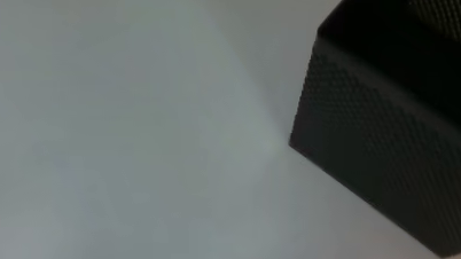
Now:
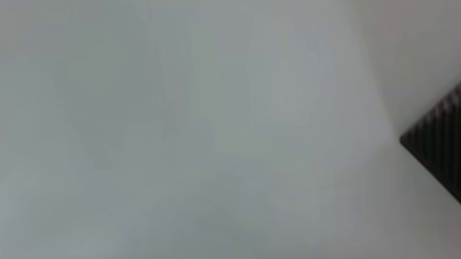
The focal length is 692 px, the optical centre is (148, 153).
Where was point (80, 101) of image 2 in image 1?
[50, 159]
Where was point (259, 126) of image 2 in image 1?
[180, 155]
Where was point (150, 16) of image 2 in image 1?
[91, 89]
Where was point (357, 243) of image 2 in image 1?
[262, 228]
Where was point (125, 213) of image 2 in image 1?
[93, 234]
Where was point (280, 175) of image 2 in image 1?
[200, 188]
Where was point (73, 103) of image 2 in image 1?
[46, 162]
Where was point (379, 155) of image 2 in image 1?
[270, 161]
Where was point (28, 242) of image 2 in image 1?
out of view
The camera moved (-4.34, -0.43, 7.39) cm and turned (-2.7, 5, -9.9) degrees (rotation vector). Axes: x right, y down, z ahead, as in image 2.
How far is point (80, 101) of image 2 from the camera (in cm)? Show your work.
Same point in image 1: (50, 159)
Lens distortion: small
Corrected for the turn = (50, 159) rotated by (2.7, -5, 9.9) degrees = (-9, 104)
Disparity in x = -9 - 80 = -89 px
Pixels from centre = -9 - 148 = -157 px
Depth = (focal length * move right - pixels from centre * move ahead) / disparity = (692 * (-4.34) - (-157) * 7.39) / (-89) = (-3003.28 - (-1160.23)) / (-89) = -1843.05 / (-89) = 20.7 cm
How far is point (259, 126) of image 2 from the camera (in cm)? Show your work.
Same point in image 1: (180, 155)
Lens distortion: small
Corrected for the turn = (180, 155) rotated by (2.7, -5, 9.9) degrees = (122, 123)
Disparity in x = 122 - 259 = -137 px
Pixels from centre = 122 - 148 = -26 px
Depth = (focal length * move right - pixels from centre * move ahead) / disparity = (692 * (-4.34) - (-26) * 7.39) / (-137) = (-3003.28 - (-192.14)) / (-137) = -2811.14 / (-137) = 20.5 cm
